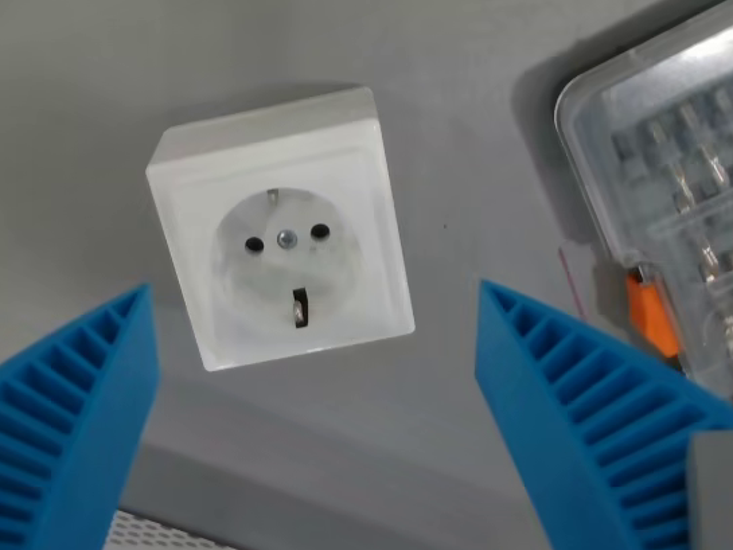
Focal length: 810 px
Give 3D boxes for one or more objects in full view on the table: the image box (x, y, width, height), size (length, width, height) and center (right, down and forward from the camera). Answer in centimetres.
- white power socket: [147, 89, 267, 282]; [6.0, 5.9, 5.0]; [-2.3, -1.6, 23.2] cm

